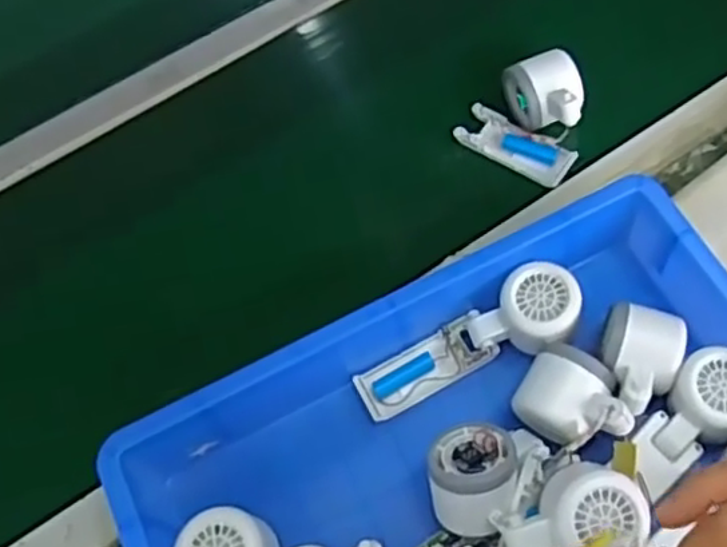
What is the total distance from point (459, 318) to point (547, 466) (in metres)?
0.13

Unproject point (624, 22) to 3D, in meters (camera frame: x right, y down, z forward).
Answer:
(0.261, -0.251, 0.779)

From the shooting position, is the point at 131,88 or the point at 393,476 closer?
the point at 393,476

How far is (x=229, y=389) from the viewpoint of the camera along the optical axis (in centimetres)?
56.0

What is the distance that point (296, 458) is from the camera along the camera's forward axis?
0.60 m

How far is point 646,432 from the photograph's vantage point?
53.2 centimetres

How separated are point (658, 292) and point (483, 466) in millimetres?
208

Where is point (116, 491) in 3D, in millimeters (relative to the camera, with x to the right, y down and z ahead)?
(-154, 138, 540)

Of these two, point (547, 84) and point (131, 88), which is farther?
point (131, 88)

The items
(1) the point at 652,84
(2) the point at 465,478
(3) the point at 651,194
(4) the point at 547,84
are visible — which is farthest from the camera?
(1) the point at 652,84

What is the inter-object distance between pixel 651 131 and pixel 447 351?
0.901 feet

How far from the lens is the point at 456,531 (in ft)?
1.74

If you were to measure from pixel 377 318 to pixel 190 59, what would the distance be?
1.205ft

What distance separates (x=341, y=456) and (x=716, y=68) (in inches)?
19.17

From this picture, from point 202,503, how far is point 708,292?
1.259ft

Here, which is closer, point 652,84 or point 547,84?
point 547,84

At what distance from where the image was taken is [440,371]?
0.60 m

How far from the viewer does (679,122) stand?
0.67 meters

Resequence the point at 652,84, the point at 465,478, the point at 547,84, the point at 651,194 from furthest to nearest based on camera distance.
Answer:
the point at 652,84
the point at 547,84
the point at 651,194
the point at 465,478

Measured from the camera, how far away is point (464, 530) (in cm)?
52.8

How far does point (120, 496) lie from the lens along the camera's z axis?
0.54 m

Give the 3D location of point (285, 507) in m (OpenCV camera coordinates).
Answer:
(-0.054, 0.167, 0.595)

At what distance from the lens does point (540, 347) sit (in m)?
0.57
